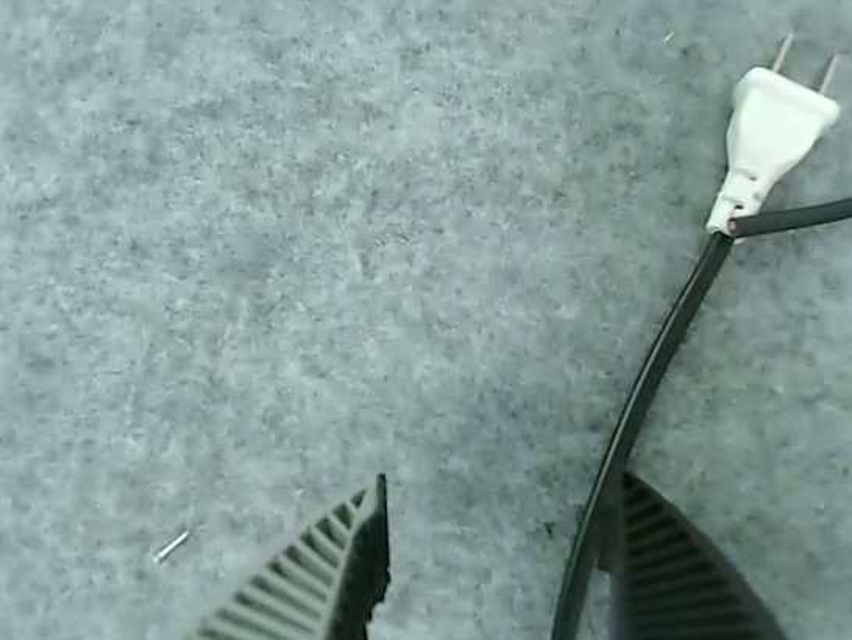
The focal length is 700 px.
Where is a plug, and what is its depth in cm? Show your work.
Pixel: (779, 120)
Edges: (733, 110), (796, 163)
Span in pixels = √((796 − 733)² + (163 − 110)²) = 82 px
Physical span ≈ 2.0 cm
Distance = focal length × physical span ÷ span in pixels = 700 × 2.0 ÷ 82 = 17.1 cm
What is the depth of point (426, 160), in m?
0.176
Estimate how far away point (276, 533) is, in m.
0.163
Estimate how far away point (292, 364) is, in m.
0.168
